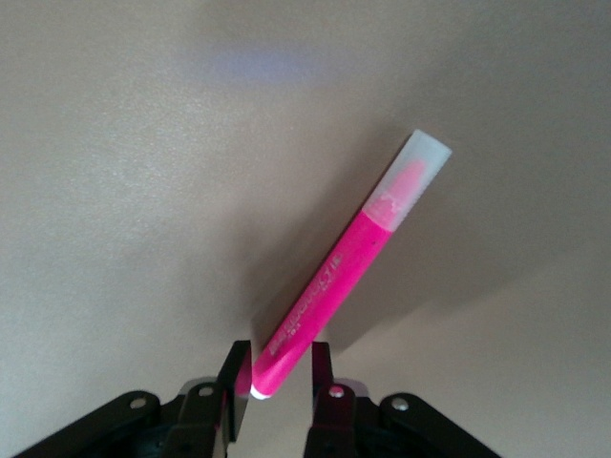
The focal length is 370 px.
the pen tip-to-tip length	131mm
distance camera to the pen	147mm
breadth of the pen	16mm
